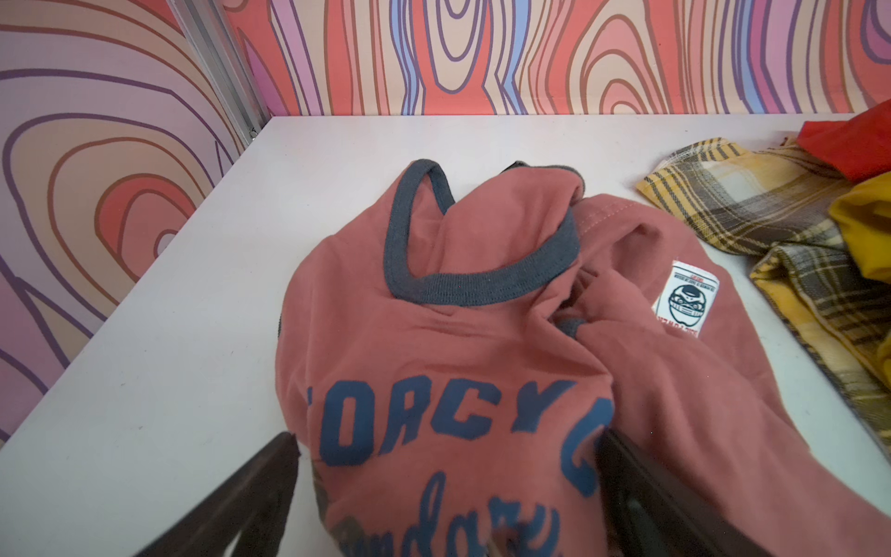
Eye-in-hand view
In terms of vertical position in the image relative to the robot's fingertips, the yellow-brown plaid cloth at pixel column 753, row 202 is further up.
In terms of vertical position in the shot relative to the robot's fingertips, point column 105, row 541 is further down.
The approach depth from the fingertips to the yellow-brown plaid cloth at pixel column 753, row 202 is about 18.2 cm.
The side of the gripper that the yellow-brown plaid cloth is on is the right.
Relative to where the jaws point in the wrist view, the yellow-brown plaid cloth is 2.4 cm up.
